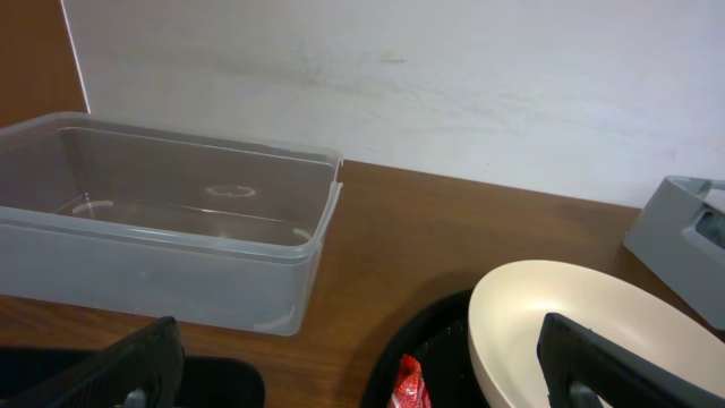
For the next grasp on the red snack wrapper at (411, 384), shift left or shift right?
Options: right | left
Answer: right
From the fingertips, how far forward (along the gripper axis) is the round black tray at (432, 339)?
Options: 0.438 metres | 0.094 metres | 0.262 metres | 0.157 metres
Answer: 0.157 metres
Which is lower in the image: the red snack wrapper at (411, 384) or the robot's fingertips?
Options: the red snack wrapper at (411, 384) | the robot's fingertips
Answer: the red snack wrapper at (411, 384)
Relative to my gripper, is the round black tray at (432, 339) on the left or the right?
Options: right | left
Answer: right
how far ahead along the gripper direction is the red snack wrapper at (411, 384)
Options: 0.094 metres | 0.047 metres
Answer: 0.094 metres
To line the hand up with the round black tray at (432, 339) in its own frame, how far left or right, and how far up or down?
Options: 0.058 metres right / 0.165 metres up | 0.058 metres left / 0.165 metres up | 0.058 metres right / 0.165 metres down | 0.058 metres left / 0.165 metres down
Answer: 0.058 metres right / 0.165 metres down
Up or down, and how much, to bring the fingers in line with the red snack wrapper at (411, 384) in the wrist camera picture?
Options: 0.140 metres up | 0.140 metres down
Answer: 0.140 metres down
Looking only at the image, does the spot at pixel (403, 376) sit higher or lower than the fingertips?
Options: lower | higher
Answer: lower
